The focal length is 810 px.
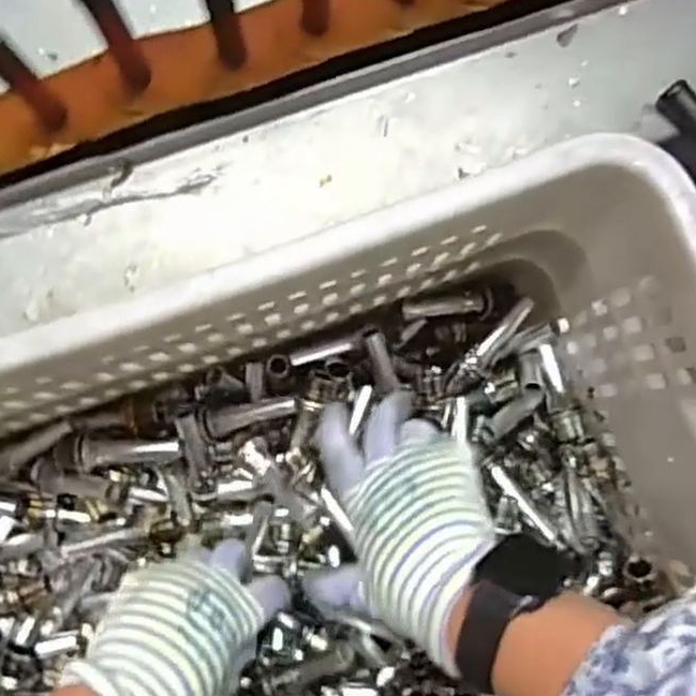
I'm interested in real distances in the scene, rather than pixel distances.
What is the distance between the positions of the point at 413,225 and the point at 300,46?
0.170m

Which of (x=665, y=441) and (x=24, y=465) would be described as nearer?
(x=665, y=441)

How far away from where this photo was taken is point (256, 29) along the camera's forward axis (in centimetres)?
44.9

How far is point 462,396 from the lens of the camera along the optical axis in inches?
22.85

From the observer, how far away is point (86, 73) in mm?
444

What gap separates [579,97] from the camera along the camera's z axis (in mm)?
474

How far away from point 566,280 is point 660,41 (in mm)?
155

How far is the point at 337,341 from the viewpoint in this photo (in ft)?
1.849

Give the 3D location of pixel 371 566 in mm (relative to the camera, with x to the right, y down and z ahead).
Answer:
(14, 125, 474)

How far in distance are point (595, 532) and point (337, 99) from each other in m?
0.330

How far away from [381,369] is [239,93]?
0.684 ft

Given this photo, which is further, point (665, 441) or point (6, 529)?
point (6, 529)

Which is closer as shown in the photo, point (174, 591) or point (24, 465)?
point (174, 591)

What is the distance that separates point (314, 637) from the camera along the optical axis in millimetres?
531

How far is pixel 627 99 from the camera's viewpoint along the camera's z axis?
476 mm

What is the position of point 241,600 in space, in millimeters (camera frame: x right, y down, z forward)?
(-62, 145, 477)

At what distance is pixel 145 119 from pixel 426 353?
275 millimetres

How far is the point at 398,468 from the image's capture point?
1.563 feet

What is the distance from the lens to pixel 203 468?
1.822 ft

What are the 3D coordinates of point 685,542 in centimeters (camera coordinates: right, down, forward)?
(19.6, 11.1, 47.8)

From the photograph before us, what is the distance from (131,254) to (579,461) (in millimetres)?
320
